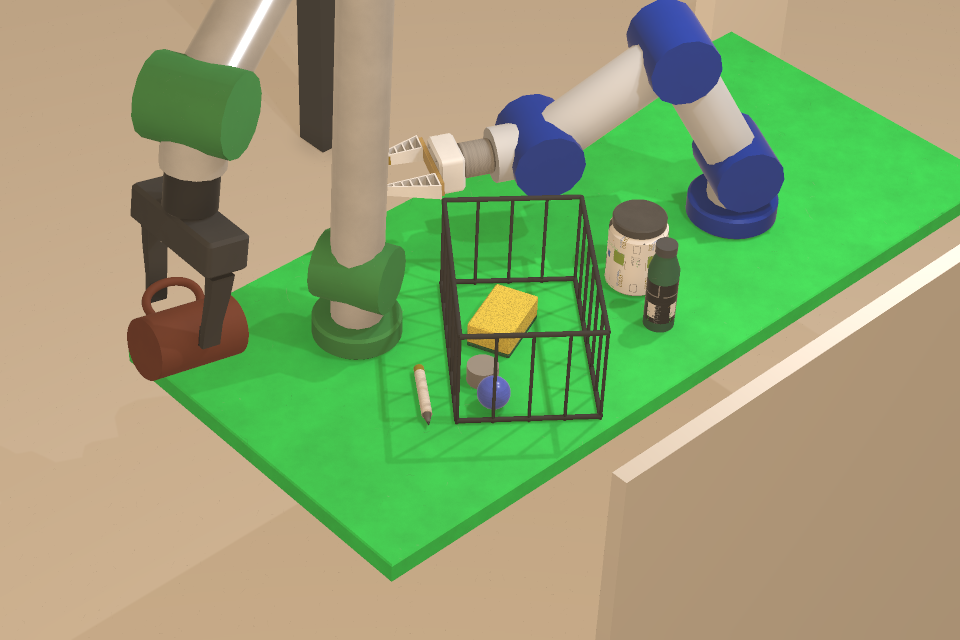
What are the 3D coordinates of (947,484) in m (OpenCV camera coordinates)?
(0.590, 0.208, 2.720)

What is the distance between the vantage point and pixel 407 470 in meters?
2.712

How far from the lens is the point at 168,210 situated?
7.360 ft

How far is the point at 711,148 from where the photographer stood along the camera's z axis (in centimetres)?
301.6

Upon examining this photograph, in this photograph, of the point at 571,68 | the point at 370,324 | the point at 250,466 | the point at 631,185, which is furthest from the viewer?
the point at 571,68

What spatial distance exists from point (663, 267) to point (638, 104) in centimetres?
23.3

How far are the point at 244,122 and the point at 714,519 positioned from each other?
650 mm

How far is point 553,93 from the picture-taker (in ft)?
16.401

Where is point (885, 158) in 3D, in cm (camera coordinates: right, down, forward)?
(61.4, -24.5, 326.2)

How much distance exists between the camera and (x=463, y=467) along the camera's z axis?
8.921 feet

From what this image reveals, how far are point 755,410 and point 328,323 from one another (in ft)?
2.638

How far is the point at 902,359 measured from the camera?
2432 millimetres

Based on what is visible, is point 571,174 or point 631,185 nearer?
point 571,174

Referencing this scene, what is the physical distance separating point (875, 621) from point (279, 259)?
6.608 ft

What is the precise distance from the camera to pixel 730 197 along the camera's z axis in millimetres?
3051

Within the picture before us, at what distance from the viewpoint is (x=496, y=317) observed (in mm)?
2886

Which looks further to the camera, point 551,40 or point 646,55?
point 551,40
